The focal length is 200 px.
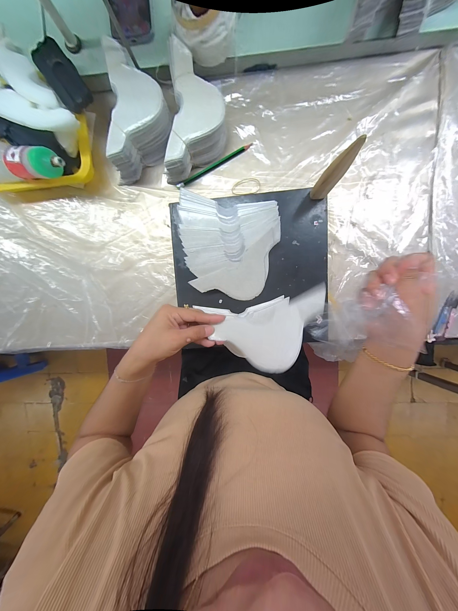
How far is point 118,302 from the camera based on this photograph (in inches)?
17.49

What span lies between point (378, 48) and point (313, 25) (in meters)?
0.123

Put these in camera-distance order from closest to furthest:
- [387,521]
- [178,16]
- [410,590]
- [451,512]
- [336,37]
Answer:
[410,590] < [387,521] < [178,16] < [336,37] < [451,512]

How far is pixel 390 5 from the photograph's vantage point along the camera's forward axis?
31.3cm

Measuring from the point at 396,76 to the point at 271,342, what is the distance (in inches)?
20.65

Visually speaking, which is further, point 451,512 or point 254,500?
point 451,512

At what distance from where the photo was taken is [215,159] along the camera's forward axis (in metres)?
0.403

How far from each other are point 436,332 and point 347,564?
43.0cm

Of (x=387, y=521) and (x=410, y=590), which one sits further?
(x=387, y=521)

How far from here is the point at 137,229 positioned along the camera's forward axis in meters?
0.425

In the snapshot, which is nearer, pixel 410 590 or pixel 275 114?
pixel 410 590

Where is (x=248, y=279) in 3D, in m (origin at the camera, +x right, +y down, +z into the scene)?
(0.038, -0.050, 0.387)

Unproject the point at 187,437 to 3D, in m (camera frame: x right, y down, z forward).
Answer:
(-0.047, 0.151, 0.228)

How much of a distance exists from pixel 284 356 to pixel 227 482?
0.509ft

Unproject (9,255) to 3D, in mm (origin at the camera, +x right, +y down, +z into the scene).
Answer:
(-494, -113, 449)

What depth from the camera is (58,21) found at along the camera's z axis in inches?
13.42

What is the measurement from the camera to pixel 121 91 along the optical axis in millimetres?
329

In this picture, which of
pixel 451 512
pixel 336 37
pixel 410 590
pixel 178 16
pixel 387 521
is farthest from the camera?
pixel 451 512

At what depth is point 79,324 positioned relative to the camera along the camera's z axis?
1.503 ft

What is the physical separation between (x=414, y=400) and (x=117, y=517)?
1.526m

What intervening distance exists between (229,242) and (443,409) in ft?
5.117

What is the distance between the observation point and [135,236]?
42.6cm

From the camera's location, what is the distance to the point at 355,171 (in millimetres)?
386
